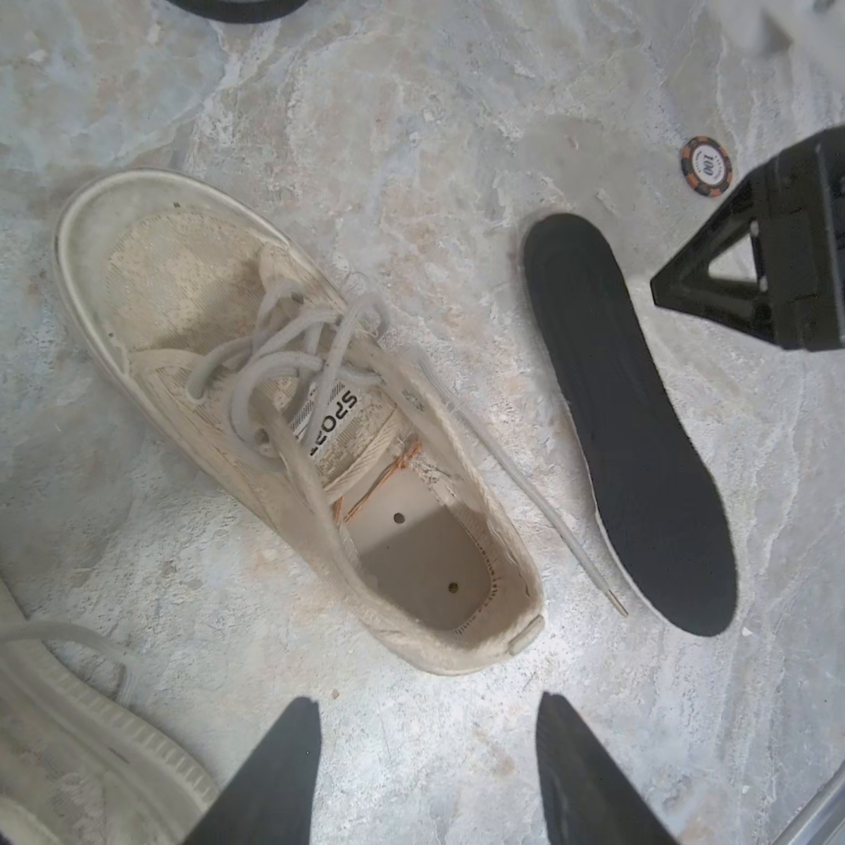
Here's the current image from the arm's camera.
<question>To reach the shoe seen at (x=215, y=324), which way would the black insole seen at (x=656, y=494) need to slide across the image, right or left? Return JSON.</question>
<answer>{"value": "left"}</answer>
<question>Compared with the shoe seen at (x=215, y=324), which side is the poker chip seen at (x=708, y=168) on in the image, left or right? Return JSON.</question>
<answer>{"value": "right"}</answer>
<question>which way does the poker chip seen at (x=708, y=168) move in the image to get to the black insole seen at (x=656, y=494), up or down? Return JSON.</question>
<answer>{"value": "down"}</answer>
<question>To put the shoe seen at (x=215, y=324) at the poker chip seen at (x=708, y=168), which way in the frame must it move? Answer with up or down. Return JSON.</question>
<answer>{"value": "up"}</answer>
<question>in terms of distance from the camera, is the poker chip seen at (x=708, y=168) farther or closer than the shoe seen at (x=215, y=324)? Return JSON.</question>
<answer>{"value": "farther"}</answer>
